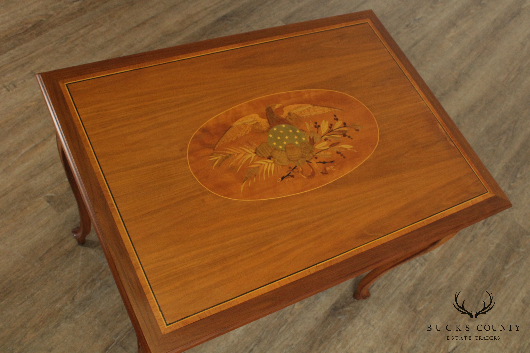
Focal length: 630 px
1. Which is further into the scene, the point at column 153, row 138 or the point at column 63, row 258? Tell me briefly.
Looks like the point at column 63, row 258.
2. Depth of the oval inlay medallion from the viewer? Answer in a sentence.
I'd say 118 cm.
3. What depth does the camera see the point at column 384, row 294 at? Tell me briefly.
146 cm from the camera.
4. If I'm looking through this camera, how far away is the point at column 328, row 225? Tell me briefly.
112 cm, roughly.
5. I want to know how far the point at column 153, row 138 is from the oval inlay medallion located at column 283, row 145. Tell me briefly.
Around 24 cm, point to point.
